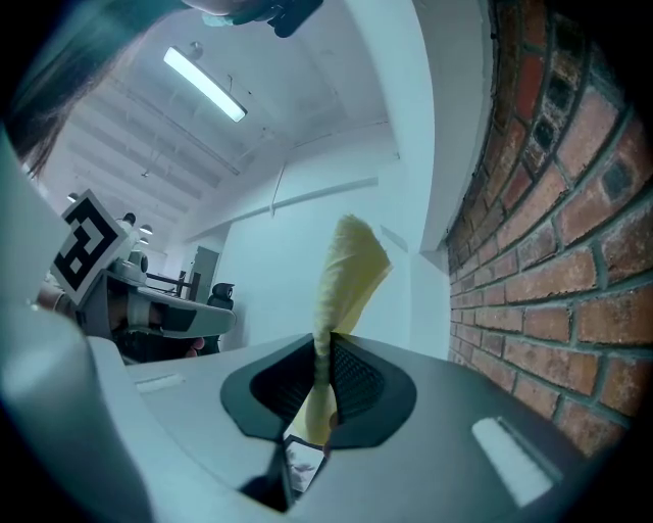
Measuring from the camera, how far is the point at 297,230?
149.9 cm

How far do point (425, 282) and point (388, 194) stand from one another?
2.181 feet

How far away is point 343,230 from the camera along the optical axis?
0.117m

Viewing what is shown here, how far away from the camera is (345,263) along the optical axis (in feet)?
0.361

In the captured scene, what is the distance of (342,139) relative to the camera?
1686mm

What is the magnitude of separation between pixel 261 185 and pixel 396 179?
1968 millimetres

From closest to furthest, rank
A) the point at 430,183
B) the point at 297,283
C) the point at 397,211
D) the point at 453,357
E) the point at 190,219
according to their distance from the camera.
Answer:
the point at 430,183 < the point at 453,357 < the point at 397,211 < the point at 297,283 < the point at 190,219

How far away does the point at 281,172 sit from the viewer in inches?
79.34

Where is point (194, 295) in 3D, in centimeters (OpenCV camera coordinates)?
(-265.7, 75.9, 253.1)

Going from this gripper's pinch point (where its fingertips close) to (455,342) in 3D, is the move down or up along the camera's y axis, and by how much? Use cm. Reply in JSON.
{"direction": "down", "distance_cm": 29.9}

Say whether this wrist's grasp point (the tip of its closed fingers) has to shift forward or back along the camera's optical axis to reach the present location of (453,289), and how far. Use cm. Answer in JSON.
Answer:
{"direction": "forward", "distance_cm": 48.4}

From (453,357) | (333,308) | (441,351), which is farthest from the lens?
(441,351)

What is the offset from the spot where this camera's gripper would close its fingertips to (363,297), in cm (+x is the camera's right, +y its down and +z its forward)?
(3.7, -2.3, 0.8)

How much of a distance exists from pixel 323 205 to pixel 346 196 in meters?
0.234

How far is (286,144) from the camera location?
2247 millimetres

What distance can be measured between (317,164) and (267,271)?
1357 millimetres

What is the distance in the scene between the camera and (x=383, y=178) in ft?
3.601

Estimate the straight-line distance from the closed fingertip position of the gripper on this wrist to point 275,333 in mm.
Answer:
1308

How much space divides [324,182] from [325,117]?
4.310ft

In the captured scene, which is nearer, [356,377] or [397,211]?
[356,377]

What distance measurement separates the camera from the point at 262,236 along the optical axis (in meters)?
1.756

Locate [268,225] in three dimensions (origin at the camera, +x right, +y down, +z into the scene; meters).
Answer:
(-0.678, -0.400, 1.772)

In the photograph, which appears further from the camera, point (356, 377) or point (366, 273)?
point (366, 273)

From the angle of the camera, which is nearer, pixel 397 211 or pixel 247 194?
pixel 397 211

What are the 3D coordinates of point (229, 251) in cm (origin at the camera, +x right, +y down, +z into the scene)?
(-141.8, -9.8, 205.8)

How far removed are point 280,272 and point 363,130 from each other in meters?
1.980

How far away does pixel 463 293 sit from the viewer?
0.467m
